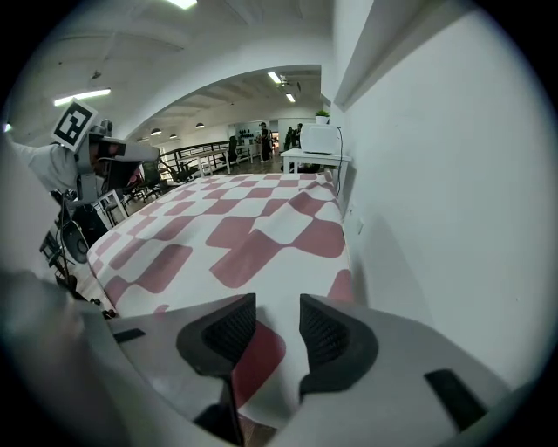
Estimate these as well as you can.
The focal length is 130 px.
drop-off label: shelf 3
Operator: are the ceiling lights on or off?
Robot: they're on
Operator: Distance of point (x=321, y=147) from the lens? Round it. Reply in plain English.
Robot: Estimated at 1.0 m.
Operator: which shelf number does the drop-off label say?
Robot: the label says shelf 3.
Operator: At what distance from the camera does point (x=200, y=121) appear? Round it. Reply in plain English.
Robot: 4.0 m, roughly.
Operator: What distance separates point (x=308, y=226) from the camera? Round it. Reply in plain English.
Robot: Roughly 0.2 m from the viewpoint.
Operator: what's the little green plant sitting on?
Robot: on top of the white boxy appliance
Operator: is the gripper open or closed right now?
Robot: the gripper is open, with a gap between its two black fingertips.
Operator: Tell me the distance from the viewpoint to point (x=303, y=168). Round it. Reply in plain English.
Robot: The camera is 1.9 m from point (x=303, y=168).
